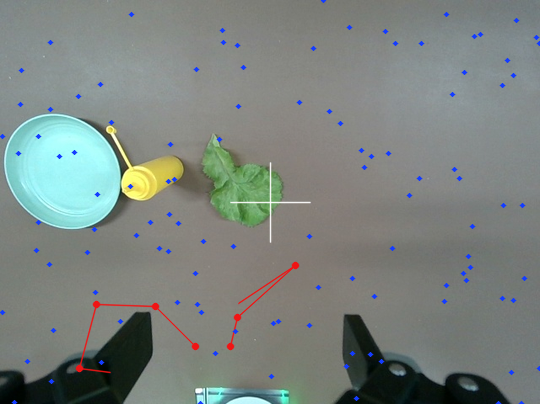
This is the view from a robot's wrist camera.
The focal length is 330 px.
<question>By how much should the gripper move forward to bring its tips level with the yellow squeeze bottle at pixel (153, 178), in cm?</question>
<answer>28.3 cm</answer>
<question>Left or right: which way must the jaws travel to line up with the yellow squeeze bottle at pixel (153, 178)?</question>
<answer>left</answer>
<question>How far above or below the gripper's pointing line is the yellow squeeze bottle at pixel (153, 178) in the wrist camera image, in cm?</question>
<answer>up by 6.1 cm</answer>
